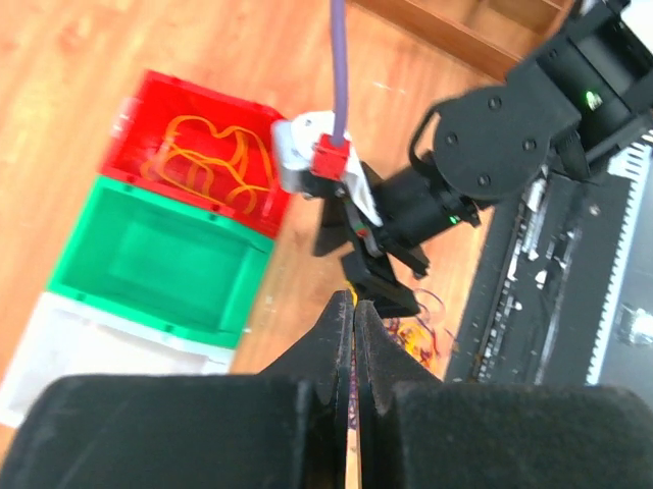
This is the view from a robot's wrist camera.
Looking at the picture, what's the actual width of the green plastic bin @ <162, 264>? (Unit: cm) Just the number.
12.0
